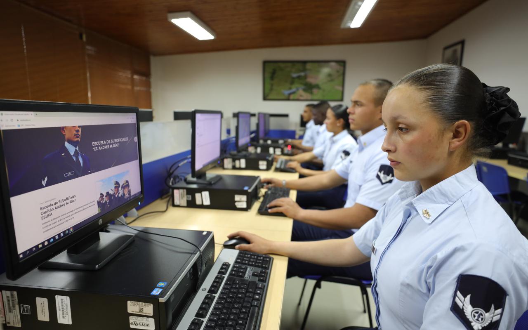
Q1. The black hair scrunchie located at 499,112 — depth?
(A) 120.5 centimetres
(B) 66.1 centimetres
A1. B

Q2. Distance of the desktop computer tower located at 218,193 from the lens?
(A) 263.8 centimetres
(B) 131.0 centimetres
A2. B

